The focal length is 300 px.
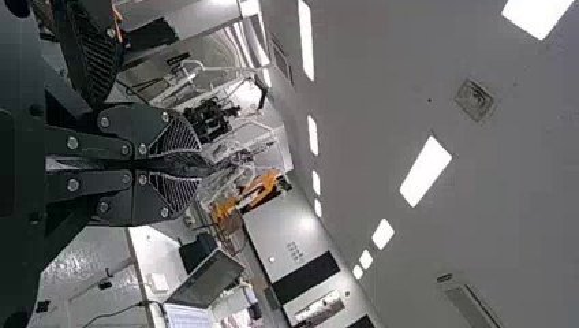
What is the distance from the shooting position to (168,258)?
1.164 metres

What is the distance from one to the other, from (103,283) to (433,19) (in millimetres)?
2419

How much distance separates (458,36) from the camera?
1.959 m

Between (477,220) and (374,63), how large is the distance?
5.836 feet

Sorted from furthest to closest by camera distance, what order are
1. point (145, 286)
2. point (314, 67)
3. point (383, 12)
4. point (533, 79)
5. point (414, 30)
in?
point (314, 67), point (383, 12), point (414, 30), point (533, 79), point (145, 286)

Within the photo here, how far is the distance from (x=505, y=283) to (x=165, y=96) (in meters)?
4.009

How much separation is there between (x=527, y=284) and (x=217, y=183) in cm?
446.6

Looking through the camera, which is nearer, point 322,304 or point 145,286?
point 145,286

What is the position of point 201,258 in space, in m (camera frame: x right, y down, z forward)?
(-0.397, 0.413, 1.265)

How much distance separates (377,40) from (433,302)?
393.7 cm

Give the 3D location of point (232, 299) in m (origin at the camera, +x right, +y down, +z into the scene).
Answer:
(-0.278, 0.623, 1.338)

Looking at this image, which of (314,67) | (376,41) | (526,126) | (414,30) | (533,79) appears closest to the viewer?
(533,79)

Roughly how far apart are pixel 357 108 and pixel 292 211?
5.421 metres

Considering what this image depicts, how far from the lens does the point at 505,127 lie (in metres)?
1.958

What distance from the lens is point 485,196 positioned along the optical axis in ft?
8.021

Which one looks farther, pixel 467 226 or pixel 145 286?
pixel 467 226

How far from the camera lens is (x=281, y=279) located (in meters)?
8.330

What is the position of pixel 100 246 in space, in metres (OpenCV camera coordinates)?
(-1.361, 0.591, 2.065)

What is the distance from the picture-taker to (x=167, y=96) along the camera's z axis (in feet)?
11.358

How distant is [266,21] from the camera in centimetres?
537.8

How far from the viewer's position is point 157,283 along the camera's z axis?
94.3cm

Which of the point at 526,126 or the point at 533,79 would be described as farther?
the point at 526,126

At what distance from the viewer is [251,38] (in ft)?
18.236
